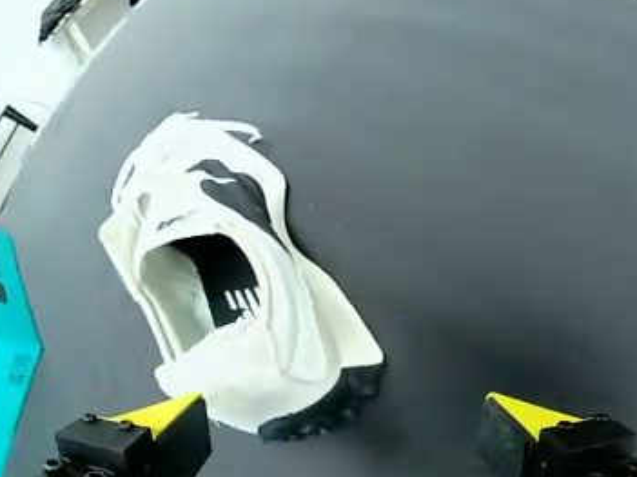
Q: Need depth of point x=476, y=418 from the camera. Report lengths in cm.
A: 17.7 cm from the camera.
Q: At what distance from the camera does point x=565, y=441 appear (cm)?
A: I'd estimate 6.1 cm.
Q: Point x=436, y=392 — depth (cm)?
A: Point x=436, y=392 sits about 19.2 cm away.
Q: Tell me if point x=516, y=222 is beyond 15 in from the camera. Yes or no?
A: No.
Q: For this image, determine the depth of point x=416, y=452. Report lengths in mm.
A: Looks like 182 mm.
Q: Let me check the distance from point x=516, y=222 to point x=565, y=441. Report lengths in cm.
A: roughly 17.2 cm
